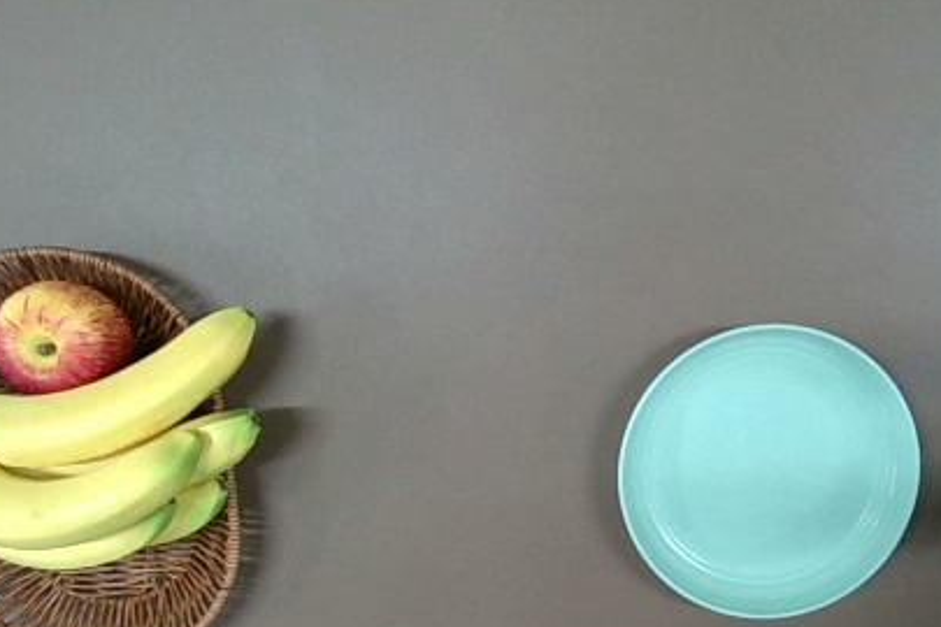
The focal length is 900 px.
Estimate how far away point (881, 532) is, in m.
0.605
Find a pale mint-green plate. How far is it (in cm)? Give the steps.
Location: (772, 442)
Edge pixels: (619, 472), (918, 472)
Span in pixels = 918 - 619 = 299 px
True span ≈ 19.8 cm
Distance from the camera = focal length * true span / span in pixels = 900 * 19.8 / 299 = 59.6 cm
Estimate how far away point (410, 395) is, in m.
0.601
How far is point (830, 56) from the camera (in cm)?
56.3
